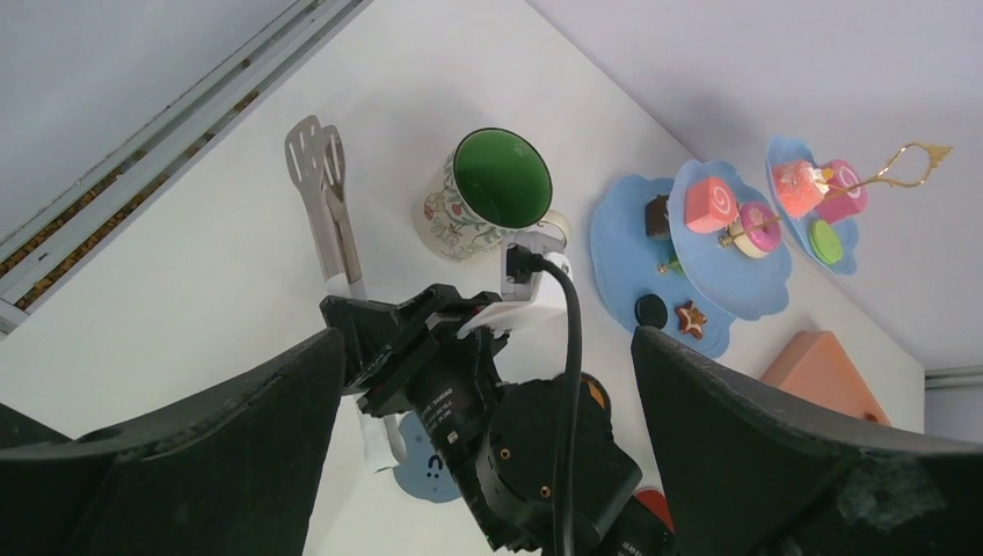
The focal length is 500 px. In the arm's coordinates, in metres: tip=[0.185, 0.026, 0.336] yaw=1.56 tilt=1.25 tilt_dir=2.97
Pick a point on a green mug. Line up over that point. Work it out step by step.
Green mug: pixel (489, 194)
Spot straight below the gripper: (321, 412)
Offset right in the picture: about 0.150 m
Offset up in the picture: about 0.236 m
Picture right, in the arm's axes = (cos(yaw), sin(yaw)) = (cos(1.56), sin(1.56)) = (0.011, 1.000)
Picture up, in the arm's axes = (-sin(yaw), cos(yaw)) = (-1.000, 0.011)
Move = offset right * picture right + offset up * picture up = 0.150 * (0.011, 1.000) + 0.236 * (-1.000, 0.011) = (-0.234, 0.153) m
New position = tip + move = (0.185, 0.026) + (-0.234, 0.153) = (-0.049, 0.179) m
Distance to move = sqrt((-0.234)^2 + 0.153^2) = 0.280 m
Already lined up (within 0.02 m)? 0.280 >= 0.02, so no
